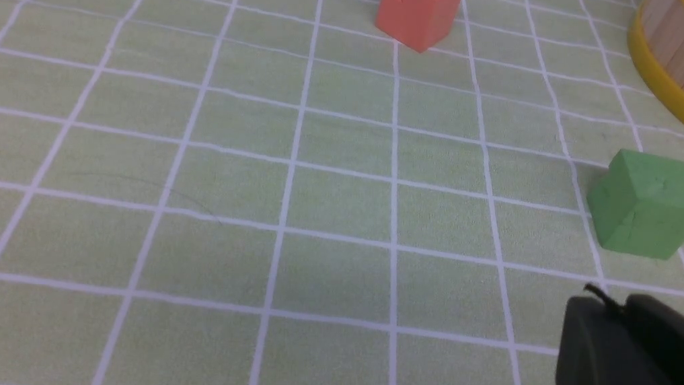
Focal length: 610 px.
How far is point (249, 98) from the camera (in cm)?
29.8
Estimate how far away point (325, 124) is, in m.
0.299
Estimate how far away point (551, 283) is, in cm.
26.4
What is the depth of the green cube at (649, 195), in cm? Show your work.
Physical span ≈ 4.8 cm
Edges: (636, 255), (658, 155)
Span in pixels = sqrt((658 - 636)^2 + (255 - 155)^2) = 102 px
Distance = focal length * physical span / span in pixels = 610 * 4.8 / 102 = 28.7 cm
